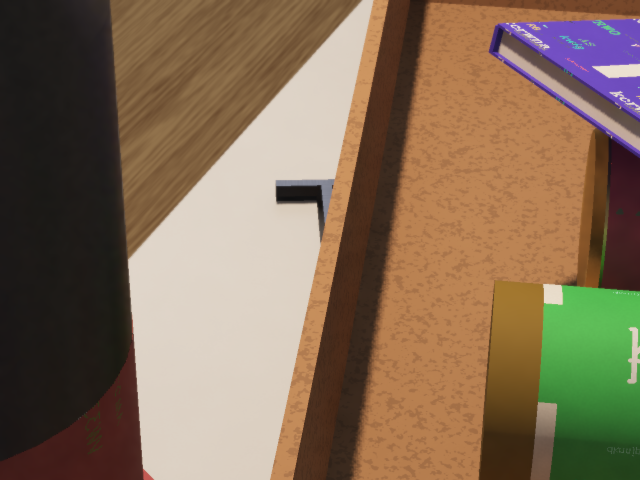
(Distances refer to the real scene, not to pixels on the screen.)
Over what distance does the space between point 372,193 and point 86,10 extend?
14.12 inches

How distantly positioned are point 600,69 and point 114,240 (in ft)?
0.846

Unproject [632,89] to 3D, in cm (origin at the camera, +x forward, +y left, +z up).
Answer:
(53.4, -9.9, 4.8)

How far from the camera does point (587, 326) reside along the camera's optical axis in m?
0.498

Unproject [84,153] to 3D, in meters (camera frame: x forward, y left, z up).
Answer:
(0.307, 0.043, 0.016)

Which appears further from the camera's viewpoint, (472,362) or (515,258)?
(515,258)

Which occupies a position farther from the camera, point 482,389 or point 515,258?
point 515,258

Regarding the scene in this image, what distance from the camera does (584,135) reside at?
28.10 inches

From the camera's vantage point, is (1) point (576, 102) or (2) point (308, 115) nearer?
(1) point (576, 102)

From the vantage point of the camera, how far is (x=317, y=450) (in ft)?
1.645

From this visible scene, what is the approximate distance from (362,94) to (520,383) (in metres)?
0.148

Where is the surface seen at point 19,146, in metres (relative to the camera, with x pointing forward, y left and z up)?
(0.291, 0.052, 0.016)

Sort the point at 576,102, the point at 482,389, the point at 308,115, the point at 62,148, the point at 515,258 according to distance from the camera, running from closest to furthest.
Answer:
the point at 62,148
the point at 576,102
the point at 482,389
the point at 515,258
the point at 308,115

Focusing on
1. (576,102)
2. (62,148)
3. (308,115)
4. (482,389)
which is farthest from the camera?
(308,115)

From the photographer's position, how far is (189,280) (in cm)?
63.2

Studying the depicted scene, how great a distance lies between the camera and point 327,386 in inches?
20.42

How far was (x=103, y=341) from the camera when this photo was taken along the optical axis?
334 mm

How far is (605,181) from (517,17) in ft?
0.838

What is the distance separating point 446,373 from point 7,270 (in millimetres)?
302

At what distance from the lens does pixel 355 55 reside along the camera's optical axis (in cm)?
77.5

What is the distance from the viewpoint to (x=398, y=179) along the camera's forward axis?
0.684 meters

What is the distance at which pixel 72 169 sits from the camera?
304 millimetres

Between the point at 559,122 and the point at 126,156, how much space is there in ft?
4.290
